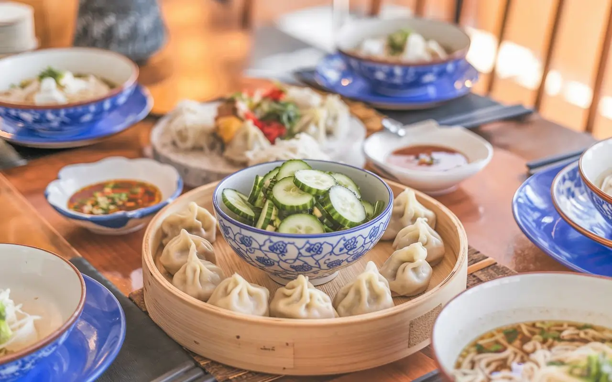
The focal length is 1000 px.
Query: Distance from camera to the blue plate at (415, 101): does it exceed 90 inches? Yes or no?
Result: no
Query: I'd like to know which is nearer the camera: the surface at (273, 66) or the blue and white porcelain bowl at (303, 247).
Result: the blue and white porcelain bowl at (303, 247)
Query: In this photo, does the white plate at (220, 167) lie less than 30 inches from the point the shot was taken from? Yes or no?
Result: no
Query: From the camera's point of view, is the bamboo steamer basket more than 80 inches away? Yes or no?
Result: no
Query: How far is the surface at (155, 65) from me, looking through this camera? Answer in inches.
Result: 60.5 inches
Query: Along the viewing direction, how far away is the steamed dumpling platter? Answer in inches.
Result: 46.5 inches
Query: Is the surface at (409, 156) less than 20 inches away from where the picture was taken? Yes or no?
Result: no
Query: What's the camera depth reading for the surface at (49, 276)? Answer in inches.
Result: 34.5 inches
